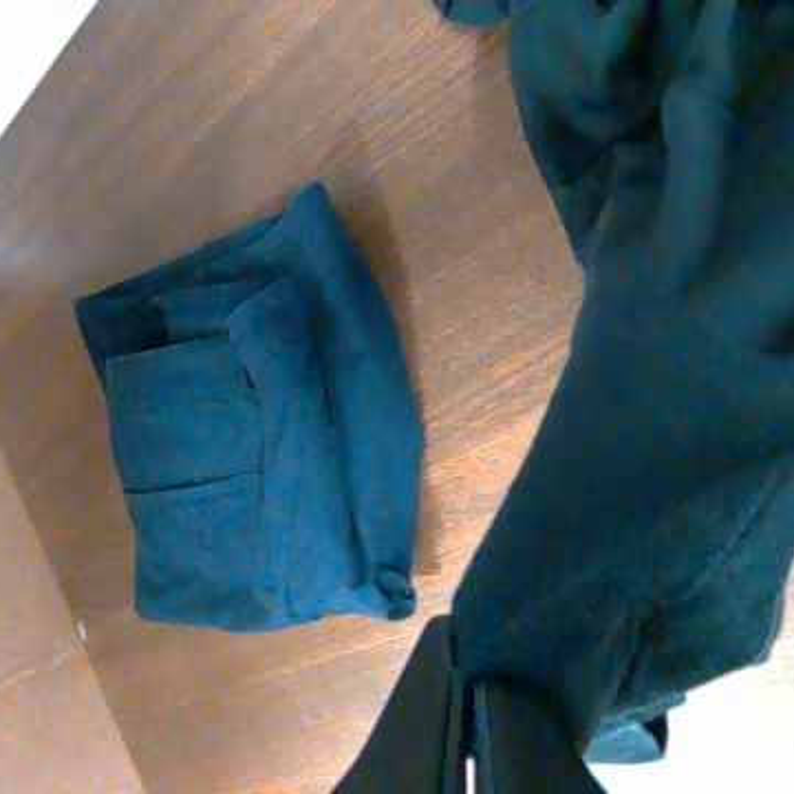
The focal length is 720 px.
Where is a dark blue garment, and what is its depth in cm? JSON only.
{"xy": [243, 340], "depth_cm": 42.5}
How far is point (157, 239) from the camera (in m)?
0.542
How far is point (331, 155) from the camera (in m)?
0.450
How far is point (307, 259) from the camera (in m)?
0.436
